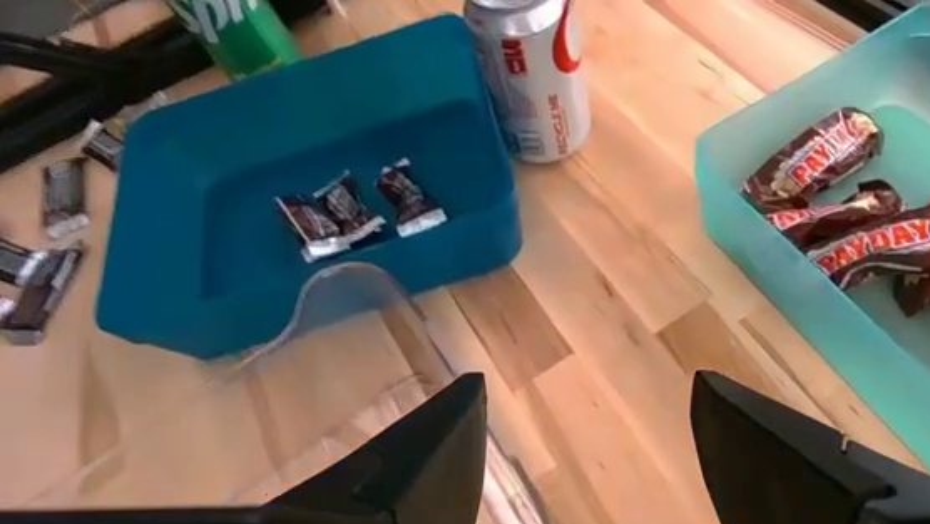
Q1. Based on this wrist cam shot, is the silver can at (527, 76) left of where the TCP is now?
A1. Yes

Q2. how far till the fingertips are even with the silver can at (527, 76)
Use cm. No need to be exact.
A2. 25

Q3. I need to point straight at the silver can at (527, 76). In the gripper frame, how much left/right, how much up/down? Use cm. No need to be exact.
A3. 2 to the left, 7 up

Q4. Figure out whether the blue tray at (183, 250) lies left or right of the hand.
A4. left

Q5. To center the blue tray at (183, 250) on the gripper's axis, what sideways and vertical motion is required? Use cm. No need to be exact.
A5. 27 to the left, 5 down

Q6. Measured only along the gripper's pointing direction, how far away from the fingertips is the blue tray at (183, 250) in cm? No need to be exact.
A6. 28

